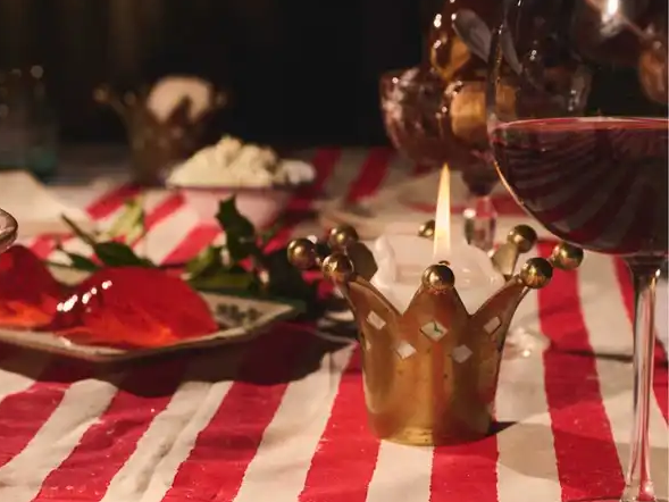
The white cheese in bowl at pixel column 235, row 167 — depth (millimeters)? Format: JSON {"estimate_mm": 1329}
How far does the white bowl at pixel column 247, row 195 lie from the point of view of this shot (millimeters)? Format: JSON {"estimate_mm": 1316}
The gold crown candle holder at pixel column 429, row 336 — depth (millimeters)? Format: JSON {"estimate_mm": 896}
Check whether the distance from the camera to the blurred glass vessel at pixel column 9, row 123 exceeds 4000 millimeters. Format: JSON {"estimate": false}
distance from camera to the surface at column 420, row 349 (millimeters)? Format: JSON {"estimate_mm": 898}
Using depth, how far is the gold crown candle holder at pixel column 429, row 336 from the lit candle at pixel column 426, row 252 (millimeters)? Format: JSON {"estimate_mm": 52}
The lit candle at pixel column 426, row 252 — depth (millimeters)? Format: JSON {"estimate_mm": 930}
